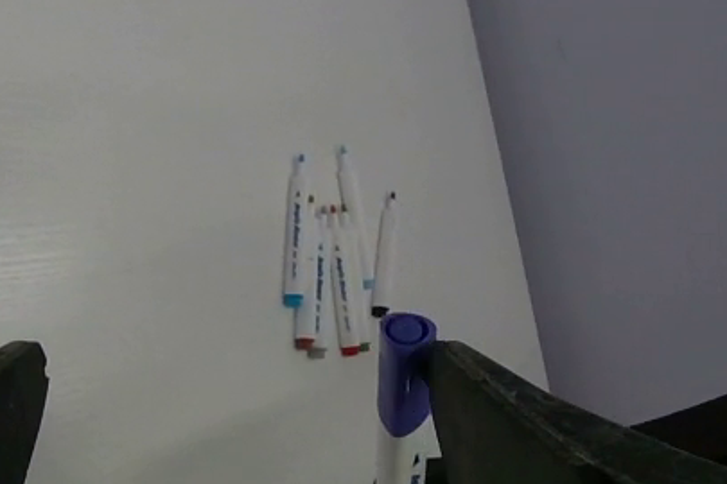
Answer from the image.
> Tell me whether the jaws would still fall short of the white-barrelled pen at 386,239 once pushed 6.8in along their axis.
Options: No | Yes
Yes
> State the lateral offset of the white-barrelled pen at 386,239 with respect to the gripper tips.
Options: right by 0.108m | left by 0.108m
right by 0.108m
